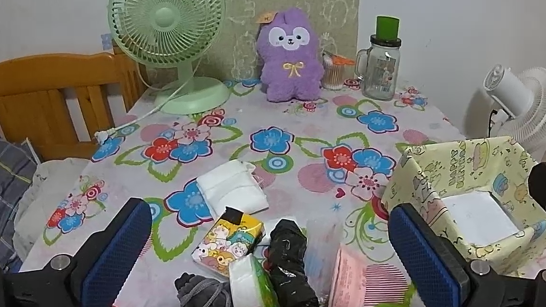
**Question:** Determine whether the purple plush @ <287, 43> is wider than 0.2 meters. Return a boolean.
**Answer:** false

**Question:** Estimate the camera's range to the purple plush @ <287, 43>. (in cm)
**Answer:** 62.1 centimeters.

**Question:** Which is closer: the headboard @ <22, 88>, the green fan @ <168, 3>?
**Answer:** It's the green fan.

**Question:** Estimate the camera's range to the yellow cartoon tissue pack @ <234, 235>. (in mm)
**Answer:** Looks like 284 millimeters.

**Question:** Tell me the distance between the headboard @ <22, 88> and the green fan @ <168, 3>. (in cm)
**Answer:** That's roughly 66.8 centimeters.

